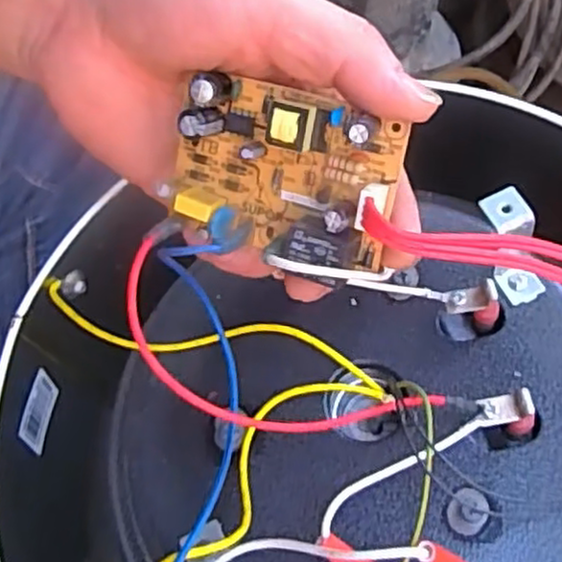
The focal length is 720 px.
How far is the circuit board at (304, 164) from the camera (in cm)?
22.3
